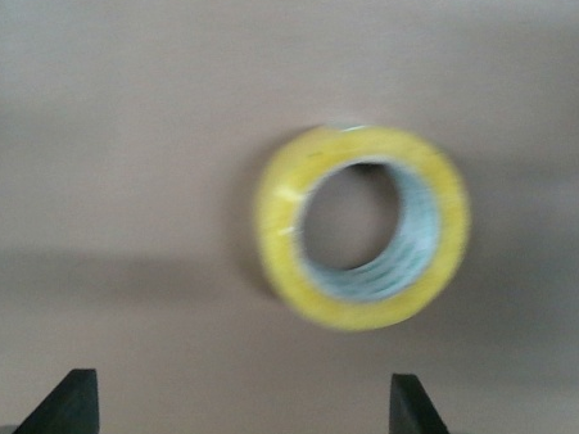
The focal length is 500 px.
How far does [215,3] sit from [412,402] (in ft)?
0.722

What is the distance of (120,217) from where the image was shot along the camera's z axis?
0.280 metres

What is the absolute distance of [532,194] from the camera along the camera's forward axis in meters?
0.319

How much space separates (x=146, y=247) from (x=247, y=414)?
128mm

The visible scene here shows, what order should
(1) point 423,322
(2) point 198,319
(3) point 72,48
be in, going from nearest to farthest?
(3) point 72,48
(2) point 198,319
(1) point 423,322

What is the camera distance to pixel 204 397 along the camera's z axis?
315 millimetres

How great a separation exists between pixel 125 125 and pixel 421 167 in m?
0.159

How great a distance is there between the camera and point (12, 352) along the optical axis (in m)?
0.288

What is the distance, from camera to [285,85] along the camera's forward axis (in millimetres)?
278

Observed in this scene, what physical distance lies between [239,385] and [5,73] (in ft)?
0.738

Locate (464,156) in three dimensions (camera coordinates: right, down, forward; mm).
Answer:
(106, -37, 305)

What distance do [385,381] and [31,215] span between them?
0.243 metres

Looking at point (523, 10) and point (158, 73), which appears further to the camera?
point (523, 10)

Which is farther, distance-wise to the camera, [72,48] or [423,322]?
[423,322]

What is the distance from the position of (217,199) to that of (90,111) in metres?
0.084

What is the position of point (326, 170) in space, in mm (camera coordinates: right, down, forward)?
(18, -23, 244)

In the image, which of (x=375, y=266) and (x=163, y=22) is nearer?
(x=163, y=22)

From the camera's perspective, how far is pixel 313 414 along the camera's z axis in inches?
13.01

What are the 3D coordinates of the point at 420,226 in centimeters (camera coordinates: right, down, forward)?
(7.3, 0.5, 27.9)

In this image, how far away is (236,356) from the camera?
312mm

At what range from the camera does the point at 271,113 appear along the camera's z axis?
0.280 meters

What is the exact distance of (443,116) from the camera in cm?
29.7

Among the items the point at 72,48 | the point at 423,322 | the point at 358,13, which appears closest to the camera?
the point at 72,48
